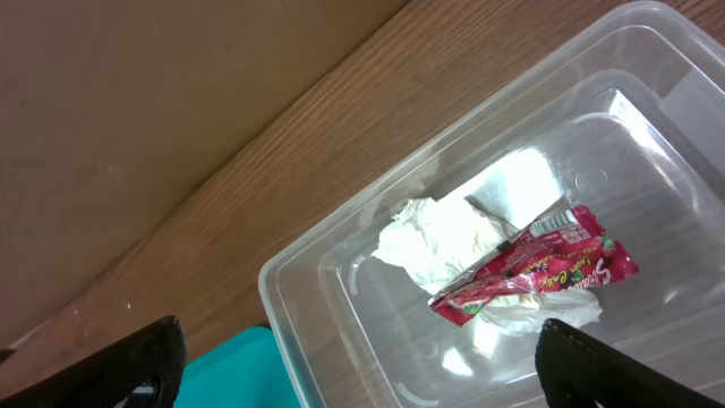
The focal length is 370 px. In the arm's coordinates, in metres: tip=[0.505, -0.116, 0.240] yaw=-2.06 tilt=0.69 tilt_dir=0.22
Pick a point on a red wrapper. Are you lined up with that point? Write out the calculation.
Red wrapper: pixel (562, 256)
Where the gripper would land if lowered vertically: (484, 269)
Error right in the image ≈ 0.050 m
Error up in the image ≈ 0.011 m
Image right, in the arm's axes = (cos(yaw), sin(yaw)) = (cos(-2.06), sin(-2.06)) = (-0.470, -0.883)
Image up, in the arm's axes = (-sin(yaw), cos(yaw)) = (0.883, -0.470)
Move = error right · image right + error up · image up = 0.050 · (-0.470, -0.883) + 0.011 · (0.883, -0.470) = (-0.014, -0.049) m
New position = tip + move = (0.505, -0.116) + (-0.014, -0.049) = (0.491, -0.165) m
Length of the move = √((-0.014)² + (-0.049)²) = 0.051 m
Lined up (within 0.02 m)? 0.051 ≥ 0.02, so no
